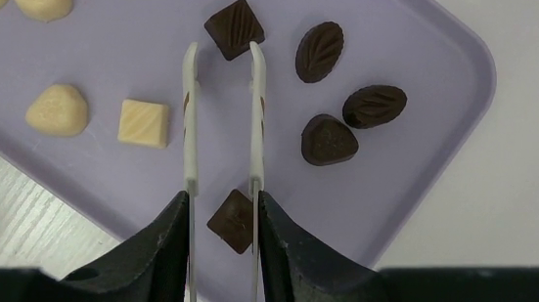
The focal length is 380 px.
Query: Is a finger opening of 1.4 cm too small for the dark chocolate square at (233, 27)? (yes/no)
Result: yes
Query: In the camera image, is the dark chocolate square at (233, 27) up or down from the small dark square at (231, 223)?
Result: up
